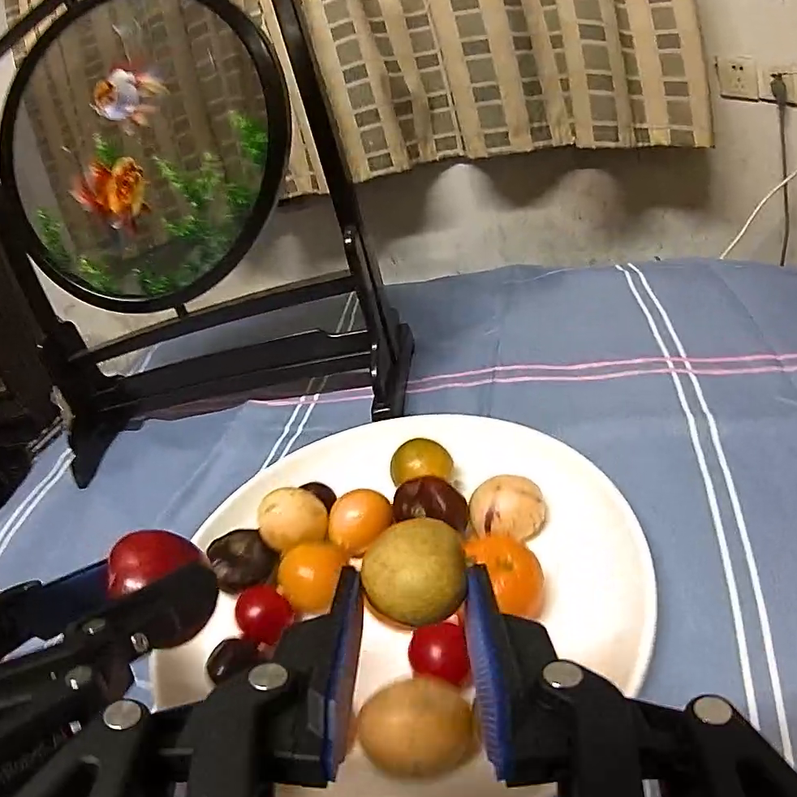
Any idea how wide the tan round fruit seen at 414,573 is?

about 2.5 centimeters

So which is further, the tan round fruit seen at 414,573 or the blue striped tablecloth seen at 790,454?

the blue striped tablecloth

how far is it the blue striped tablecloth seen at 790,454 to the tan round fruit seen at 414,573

about 26.0 centimeters

